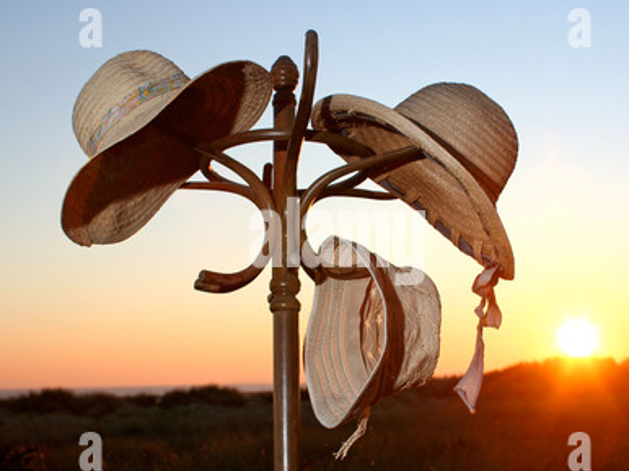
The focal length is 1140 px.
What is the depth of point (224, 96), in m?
1.821
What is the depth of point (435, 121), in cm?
180.5
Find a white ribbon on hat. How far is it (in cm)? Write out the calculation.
Location: (479, 344)
Edges: (470, 411), (494, 264)
Size in the image = √((494 - 470)² + (411 - 264)²) = 149 px
True size ≈ 23.6 cm
Depth = focal length · true size / size in the image = 1140 · 23.6 / 149 = 180.6 cm
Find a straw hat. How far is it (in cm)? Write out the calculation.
Location: (367, 333)
Edges: (343, 457), (380, 258)
Size in the image = √((380 - 343)² + (457 - 258)²) = 202 px
True size ≈ 34.3 cm
Depth = focal length · true size / size in the image = 1140 · 34.3 / 202 = 193.6 cm
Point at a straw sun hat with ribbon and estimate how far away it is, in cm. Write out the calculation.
Location: (444, 178)
Edges: (411, 96), (473, 409)
Size in the image = √((473 - 411)² + (409 - 96)²) = 319 px
True size ≈ 51.1 cm
Depth = focal length · true size / size in the image = 1140 · 51.1 / 319 = 182.6 cm
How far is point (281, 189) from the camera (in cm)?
180.8
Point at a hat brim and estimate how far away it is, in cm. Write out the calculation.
Location: (160, 152)
Edges: (65, 233), (259, 66)
Size in the image = √((259 - 65)² + (233 - 66)²) = 256 px
True size ≈ 41.7 cm
Depth = focal length · true size / size in the image = 1140 · 41.7 / 256 = 185.7 cm
